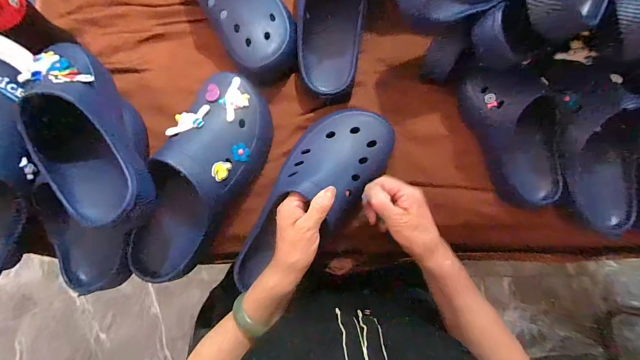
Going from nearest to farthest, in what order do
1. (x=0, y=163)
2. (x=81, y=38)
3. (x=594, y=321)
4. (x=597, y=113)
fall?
(x=0, y=163), (x=597, y=113), (x=81, y=38), (x=594, y=321)

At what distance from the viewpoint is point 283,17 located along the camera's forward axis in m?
0.475

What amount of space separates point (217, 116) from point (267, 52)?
12.4cm

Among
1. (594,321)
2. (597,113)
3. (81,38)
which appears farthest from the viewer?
(594,321)

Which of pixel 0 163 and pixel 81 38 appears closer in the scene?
pixel 0 163

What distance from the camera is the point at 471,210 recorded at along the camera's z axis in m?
0.495

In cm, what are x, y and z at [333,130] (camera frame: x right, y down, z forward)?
(1.9, -6.7, 42.4)

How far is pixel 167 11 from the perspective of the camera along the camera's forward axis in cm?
53.9

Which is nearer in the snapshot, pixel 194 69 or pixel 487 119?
pixel 487 119

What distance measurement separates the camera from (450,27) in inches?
17.44

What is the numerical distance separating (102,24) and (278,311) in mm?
534

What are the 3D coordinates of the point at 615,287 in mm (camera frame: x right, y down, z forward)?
(982, 357, 1050)

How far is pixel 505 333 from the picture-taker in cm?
38.7

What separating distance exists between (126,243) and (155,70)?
0.911 feet

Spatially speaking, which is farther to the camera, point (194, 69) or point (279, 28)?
point (194, 69)

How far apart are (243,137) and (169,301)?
2.652ft

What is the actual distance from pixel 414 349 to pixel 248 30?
492mm

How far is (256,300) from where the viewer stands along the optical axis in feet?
1.214

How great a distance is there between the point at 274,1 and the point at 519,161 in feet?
1.408

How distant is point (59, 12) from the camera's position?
1.708ft

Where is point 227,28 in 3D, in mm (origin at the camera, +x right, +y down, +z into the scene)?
(-131, -216, 450)

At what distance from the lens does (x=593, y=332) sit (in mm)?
1043

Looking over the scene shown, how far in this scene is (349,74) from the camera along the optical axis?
0.466 metres
